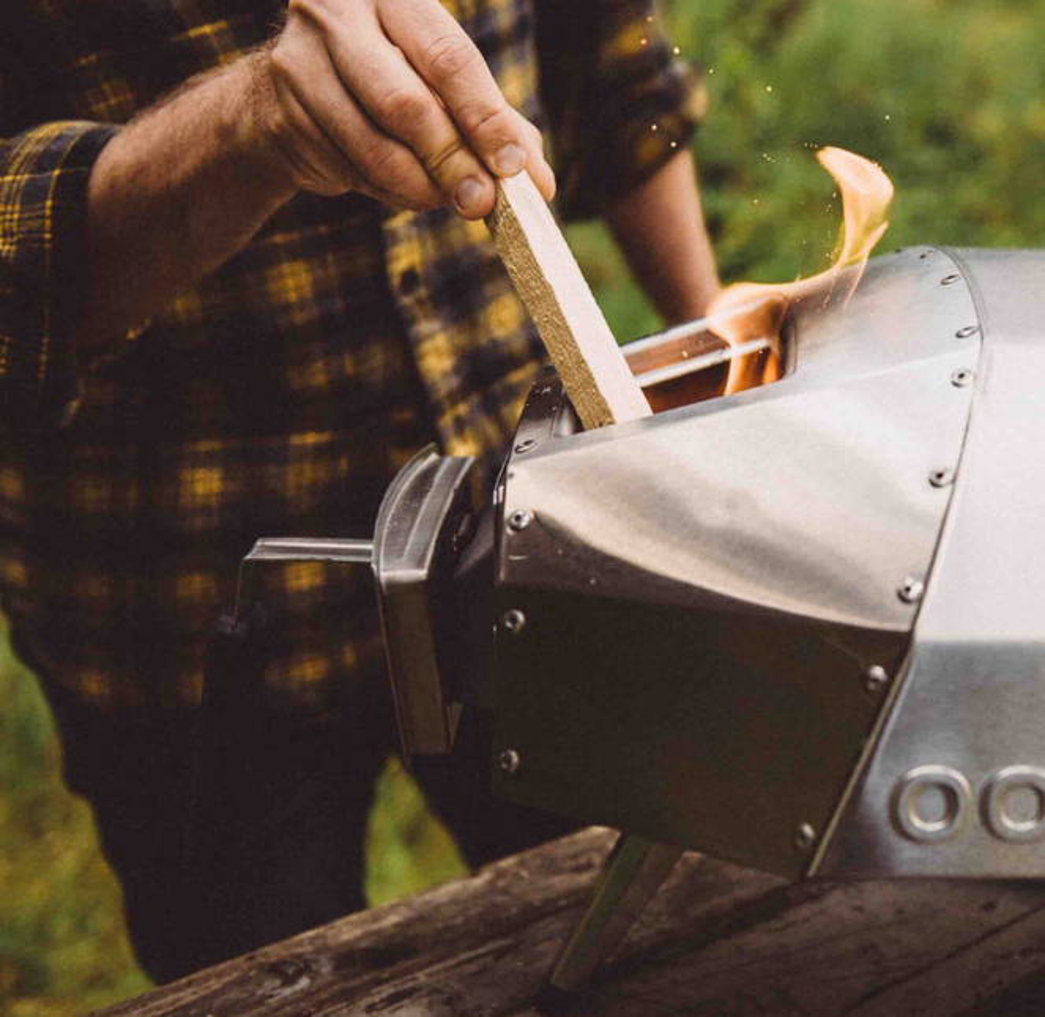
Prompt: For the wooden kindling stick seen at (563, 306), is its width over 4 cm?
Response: No.

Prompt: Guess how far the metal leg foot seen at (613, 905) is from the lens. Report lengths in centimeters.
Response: 75 cm.

